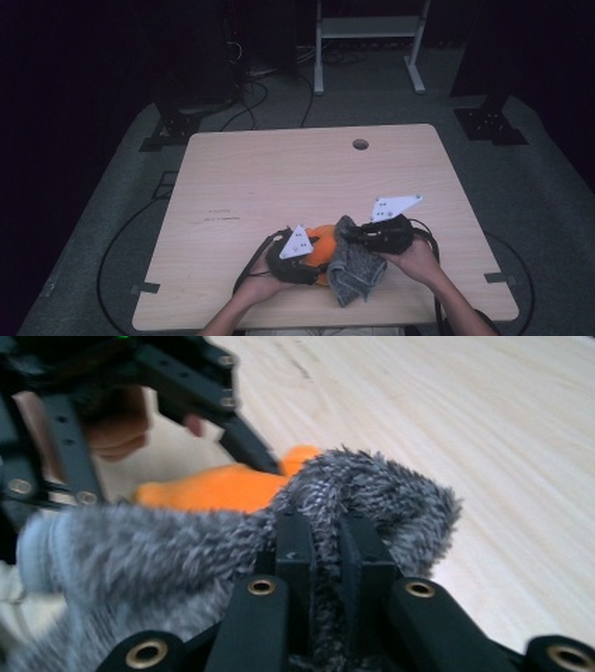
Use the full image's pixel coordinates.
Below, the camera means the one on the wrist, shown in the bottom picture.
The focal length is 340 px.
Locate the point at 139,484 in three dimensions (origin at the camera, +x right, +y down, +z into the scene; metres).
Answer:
(-0.125, -0.015, 0.263)

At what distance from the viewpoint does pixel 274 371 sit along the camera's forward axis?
0.374 meters

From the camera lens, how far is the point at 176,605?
0.282 feet

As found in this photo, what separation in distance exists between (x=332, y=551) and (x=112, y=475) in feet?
0.795

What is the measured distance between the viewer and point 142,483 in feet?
0.865

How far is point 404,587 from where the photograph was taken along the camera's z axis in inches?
2.74

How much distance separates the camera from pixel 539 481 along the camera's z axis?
264mm

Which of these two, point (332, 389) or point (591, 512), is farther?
point (332, 389)

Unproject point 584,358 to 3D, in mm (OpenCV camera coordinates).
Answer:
(317, -161, 386)

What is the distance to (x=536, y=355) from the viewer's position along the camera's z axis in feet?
1.286

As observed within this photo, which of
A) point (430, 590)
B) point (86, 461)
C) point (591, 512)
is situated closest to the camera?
point (430, 590)

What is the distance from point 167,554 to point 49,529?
47 mm

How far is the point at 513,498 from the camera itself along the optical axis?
254mm

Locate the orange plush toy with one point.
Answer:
(221, 487)

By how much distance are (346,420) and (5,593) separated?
0.341m

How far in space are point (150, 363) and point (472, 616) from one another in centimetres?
21.4

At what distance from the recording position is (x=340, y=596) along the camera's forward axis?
0.088m

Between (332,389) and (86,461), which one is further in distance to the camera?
(332,389)
